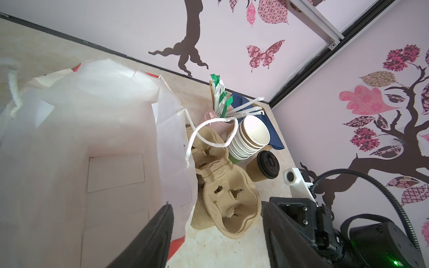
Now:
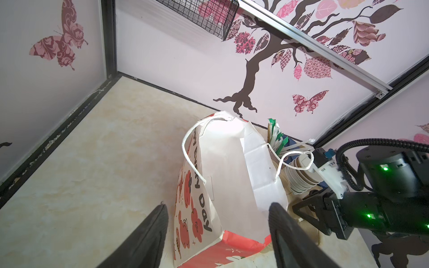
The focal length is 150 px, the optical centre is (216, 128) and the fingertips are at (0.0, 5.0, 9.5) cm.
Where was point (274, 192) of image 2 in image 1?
[184, 183]
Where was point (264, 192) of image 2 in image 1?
[173, 182]
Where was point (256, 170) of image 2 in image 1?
[167, 150]
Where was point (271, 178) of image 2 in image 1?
[184, 160]
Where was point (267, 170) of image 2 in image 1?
[181, 149]
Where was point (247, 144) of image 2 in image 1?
[161, 111]
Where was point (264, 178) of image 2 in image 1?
[176, 160]
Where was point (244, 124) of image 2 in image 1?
[157, 83]
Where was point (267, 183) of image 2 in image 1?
[178, 168]
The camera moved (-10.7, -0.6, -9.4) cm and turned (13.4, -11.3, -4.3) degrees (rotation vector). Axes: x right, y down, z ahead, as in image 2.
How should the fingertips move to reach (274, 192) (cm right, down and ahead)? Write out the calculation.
Same point in image 1: (184, 183)
Lens distortion: small
Corrected for the turn = (184, 183) rotated by (-13.4, 11.3, 4.3) degrees = (206, 223)
Shift in x = 206 - 274 = -68 px
Pixels from centre = 206 - 216 = -10 px
Depth = (focal length × move right - pixels from centre × move ahead) / shift = (150 × (-10.7) - (-10) × (-9.4)) / (-68) = (-1605 - 94) / (-68) = -1699 / (-68) = 25.0 cm
Right of the camera ≈ 9.8 cm
Down from the camera ≈ 10.0 cm
From the fingertips = (right, down, depth) - fingertips = (9.8, 10.0, 25.0) - (0.0, 5.0, 9.5) = (9.8, 5.0, 15.5) cm
Would the fingertips close on that exact spot? no
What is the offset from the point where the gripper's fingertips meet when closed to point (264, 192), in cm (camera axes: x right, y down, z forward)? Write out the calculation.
Same point in image 1: (173, 182)
Lens distortion: small
Corrected for the turn = (173, 182) rotated by (-13.4, 11.3, 4.3) degrees = (195, 220)
Shift in x = 195 - 264 = -69 px
Pixels from centre = 195 - 216 = -21 px
Depth = (focal length × move right - pixels from centre × move ahead) / shift = (150 × (-10.7) - (-21) × (-9.4)) / (-69) = (-1605 - 197.4) / (-69) = -1802.4 / (-69) = 26.1 cm
Right of the camera ≈ 8.5 cm
Down from the camera ≈ 10.4 cm
From the fingertips = (right, down, depth) - fingertips = (8.5, 10.4, 26.1) - (0.0, 5.0, 9.5) = (8.5, 5.4, 16.6) cm
Would the fingertips close on that exact spot? no
